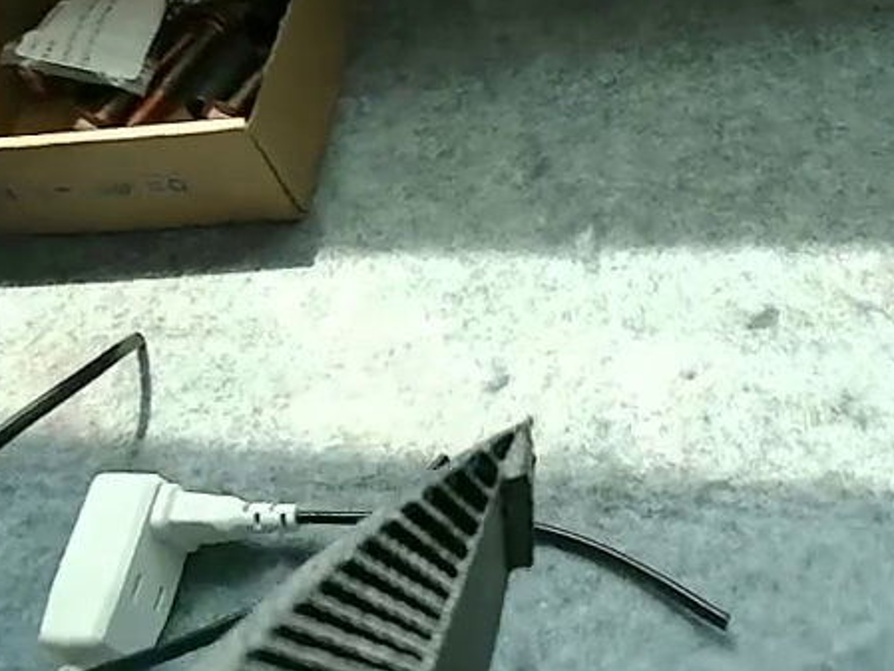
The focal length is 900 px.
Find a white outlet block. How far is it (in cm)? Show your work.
Pixel: (92, 572)
Opposite edges: (64, 554), (173, 590)
Span in the image = sqrt((173 - 64)^2 + (590 - 554)^2) = 115 px
Actual span: about 3.0 cm
Depth = focal length * actual span / span in the image = 900 * 3.0 / 115 = 23.5 cm
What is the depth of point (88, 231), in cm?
34.7
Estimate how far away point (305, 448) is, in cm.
28.2
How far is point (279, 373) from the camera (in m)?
0.299
